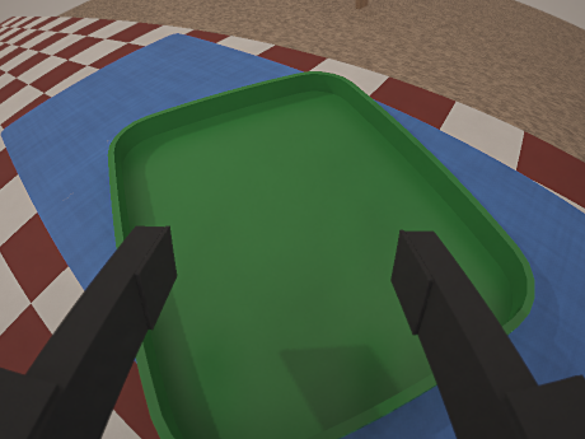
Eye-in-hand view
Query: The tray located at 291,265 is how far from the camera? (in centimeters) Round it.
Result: roughly 16 cm
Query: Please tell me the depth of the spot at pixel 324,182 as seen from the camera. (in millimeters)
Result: roughly 190 mm
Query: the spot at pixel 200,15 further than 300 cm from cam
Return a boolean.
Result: false
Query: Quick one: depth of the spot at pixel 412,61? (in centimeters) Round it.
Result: roughly 175 cm
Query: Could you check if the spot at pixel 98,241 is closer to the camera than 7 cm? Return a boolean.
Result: false
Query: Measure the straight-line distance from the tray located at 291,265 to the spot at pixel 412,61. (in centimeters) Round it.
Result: roughly 193 cm
